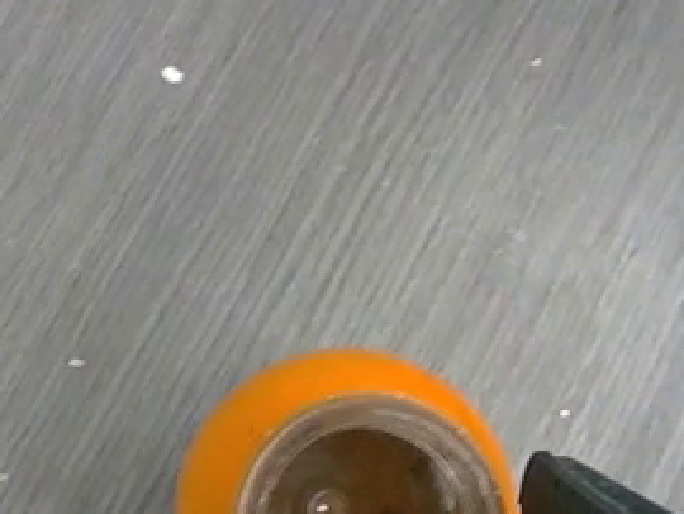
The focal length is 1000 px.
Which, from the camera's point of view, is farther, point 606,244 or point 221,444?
point 606,244

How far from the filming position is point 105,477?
24.2cm

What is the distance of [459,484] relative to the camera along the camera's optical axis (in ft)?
0.46

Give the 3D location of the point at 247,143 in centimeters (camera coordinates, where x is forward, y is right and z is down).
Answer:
(26.5, -2.5, -3.0)

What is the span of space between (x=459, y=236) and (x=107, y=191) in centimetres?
9.2

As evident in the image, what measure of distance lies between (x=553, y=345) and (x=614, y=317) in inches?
0.69

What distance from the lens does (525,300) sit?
0.26 metres

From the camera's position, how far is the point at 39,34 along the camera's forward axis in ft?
0.88

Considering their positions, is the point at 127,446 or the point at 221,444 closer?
the point at 221,444

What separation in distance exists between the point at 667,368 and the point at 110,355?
0.14 metres

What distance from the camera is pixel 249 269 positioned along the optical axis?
0.26m

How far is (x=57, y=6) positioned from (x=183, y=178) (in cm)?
6.0

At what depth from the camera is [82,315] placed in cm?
25.2

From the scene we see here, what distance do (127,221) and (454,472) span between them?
14.3 cm

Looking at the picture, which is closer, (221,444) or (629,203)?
(221,444)

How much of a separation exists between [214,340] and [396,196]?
6.1 cm

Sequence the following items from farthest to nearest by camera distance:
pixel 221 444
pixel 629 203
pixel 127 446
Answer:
1. pixel 629 203
2. pixel 127 446
3. pixel 221 444

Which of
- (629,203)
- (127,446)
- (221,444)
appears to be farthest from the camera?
(629,203)

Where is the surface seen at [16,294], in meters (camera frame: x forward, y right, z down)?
(0.252, -0.084, 0.010)

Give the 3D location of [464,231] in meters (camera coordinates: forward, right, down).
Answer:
(0.263, 0.031, -0.006)

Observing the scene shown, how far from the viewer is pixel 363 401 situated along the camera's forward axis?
14.7cm

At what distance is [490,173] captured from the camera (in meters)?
0.27

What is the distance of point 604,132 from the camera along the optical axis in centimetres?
27.1
